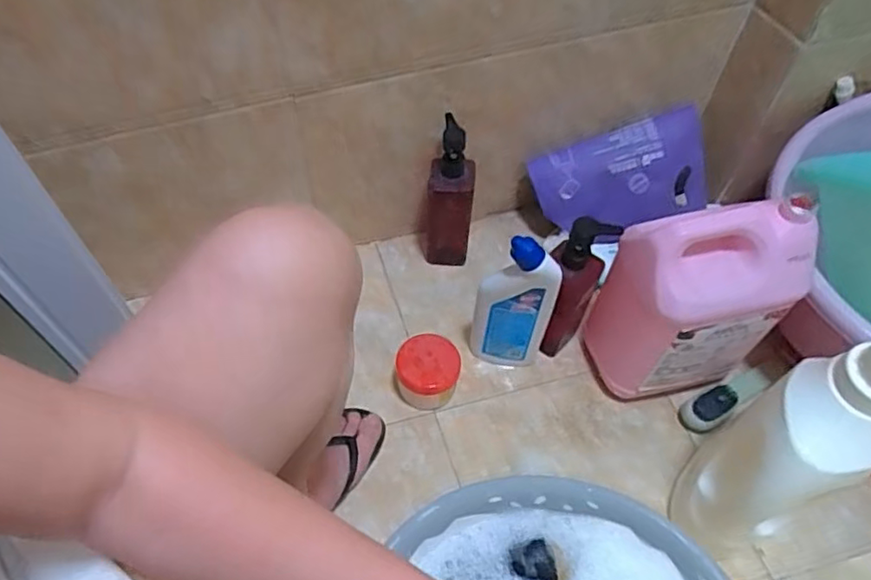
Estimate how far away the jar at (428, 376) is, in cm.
70.2
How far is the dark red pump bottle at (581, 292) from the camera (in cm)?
67.5
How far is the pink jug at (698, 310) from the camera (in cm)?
62.1
